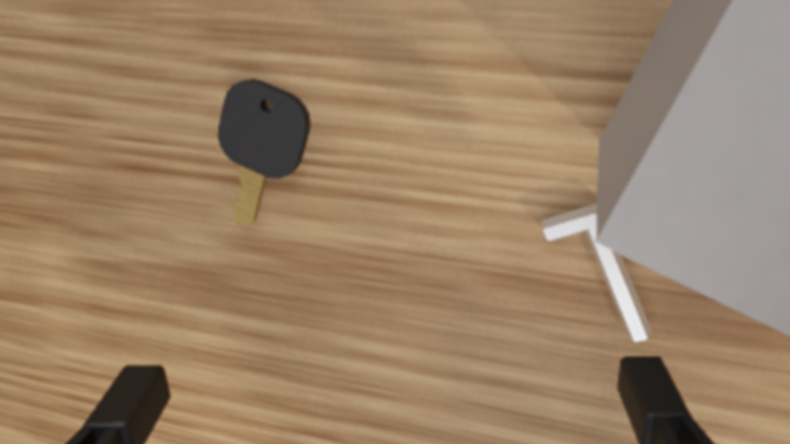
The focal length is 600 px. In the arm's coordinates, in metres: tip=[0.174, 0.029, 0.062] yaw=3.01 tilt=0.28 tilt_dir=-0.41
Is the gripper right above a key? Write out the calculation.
Key: at (261, 138)
Going straight down, the gripper lands at: (448, 270)
Gap right in the picture ~ -0.053 m
Gap up in the picture ~ 0.036 m
Picture right, in the arm's axes = (cos(yaw), sin(yaw)) = (cos(3.01), sin(3.01)) = (-0.991, 0.131)
Picture up, in the arm's axes = (-sin(yaw), cos(yaw)) = (-0.131, -0.991)
Move = gap right * picture right + gap up * picture up = -0.053 * (-0.991, 0.131) + 0.036 * (-0.131, -0.991) = (0.048, -0.043) m
Goal = tip + move = (0.174, 0.029) + (0.048, -0.043) = (0.222, -0.014) m
Distance to move = sqrt(0.048**2 + (-0.043)**2) = 0.064 m
Lined up (within 0.02 m)? 0.064 >= 0.02, so no
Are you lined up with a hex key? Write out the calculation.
Hex key: at (607, 265)
Going straight down, the gripper lands at: (448, 270)
Gap right in the picture ~ 0.042 m
Gap up in the picture ~ 0.010 m
Picture right, in the arm's axes = (cos(yaw), sin(yaw)) = (cos(3.01), sin(3.01)) = (-0.991, 0.131)
Picture up, in the arm's axes = (-sin(yaw), cos(yaw)) = (-0.131, -0.991)
Move = gap right * picture right + gap up * picture up = 0.042 * (-0.991, 0.131) + 0.010 * (-0.131, -0.991) = (-0.043, -0.004) m
Goal = tip + move = (0.174, 0.029) + (-0.043, -0.004) = (0.131, 0.025) m
Distance to move = sqrt((-0.043)**2 + (-0.004)**2) = 0.043 m
Lined up (within 0.02 m)? 0.043 >= 0.02, so no
